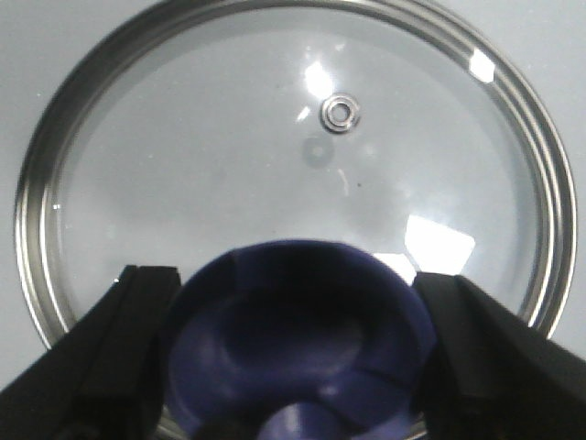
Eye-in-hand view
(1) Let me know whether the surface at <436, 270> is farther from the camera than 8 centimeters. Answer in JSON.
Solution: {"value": true}
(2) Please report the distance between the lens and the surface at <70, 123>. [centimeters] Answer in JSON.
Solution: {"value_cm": 13.6}
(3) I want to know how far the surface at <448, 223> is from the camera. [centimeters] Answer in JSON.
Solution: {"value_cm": 15.0}
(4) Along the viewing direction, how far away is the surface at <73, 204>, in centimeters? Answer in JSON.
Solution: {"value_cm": 14.6}
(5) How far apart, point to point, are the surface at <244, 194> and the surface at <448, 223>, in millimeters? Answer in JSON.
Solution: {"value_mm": 68}
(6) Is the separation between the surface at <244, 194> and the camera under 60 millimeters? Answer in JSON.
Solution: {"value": false}
